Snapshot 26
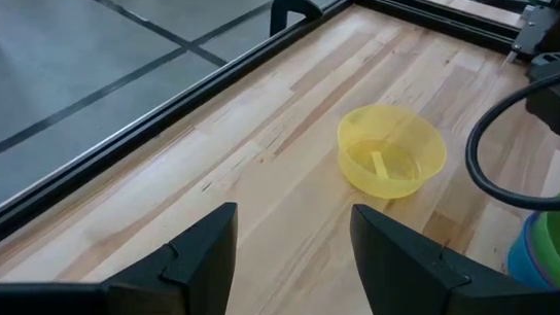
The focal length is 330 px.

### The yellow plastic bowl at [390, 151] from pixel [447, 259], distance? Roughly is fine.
14 inches

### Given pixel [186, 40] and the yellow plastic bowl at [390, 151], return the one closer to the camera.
the yellow plastic bowl at [390, 151]

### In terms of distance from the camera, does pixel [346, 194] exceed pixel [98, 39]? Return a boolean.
false

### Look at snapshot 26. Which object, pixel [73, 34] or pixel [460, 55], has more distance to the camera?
pixel [73, 34]

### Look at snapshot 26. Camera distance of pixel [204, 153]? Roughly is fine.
16 inches

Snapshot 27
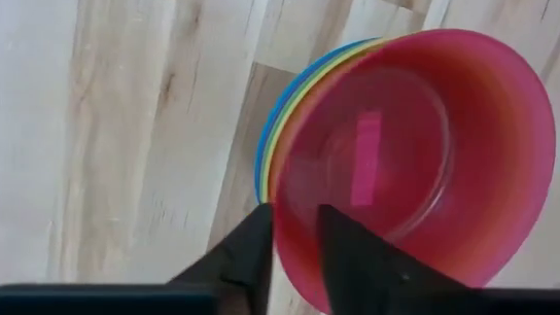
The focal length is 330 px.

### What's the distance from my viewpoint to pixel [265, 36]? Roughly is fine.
7 inches

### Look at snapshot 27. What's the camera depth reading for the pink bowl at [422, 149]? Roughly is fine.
6 inches

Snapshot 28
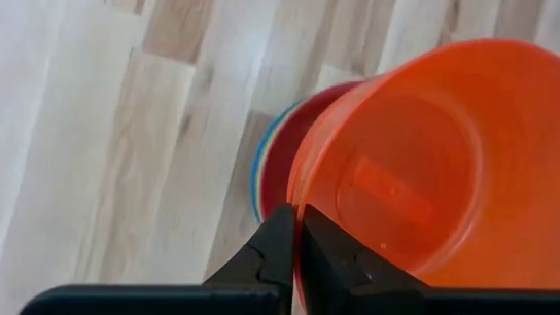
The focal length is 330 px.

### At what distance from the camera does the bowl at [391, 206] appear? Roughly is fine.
6 inches

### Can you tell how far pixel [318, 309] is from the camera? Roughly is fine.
3 inches

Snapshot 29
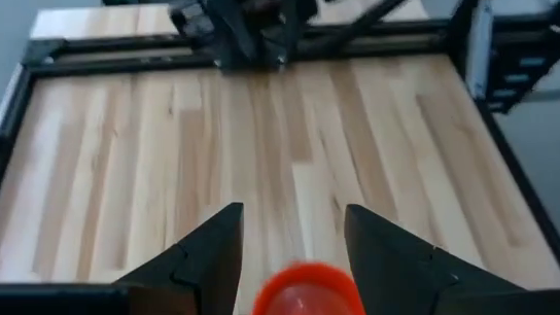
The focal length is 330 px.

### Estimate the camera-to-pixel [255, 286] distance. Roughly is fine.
16 inches

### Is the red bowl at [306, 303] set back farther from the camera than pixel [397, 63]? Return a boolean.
false

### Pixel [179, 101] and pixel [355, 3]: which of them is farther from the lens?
pixel [355, 3]

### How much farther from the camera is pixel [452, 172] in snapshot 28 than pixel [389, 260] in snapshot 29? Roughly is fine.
3 inches

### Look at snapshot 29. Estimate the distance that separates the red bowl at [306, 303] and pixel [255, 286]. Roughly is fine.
3 inches

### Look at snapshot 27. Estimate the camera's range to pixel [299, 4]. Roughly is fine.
7 inches

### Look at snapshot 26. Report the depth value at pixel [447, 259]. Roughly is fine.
3 inches

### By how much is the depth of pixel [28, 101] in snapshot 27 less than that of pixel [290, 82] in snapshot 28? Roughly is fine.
3 inches

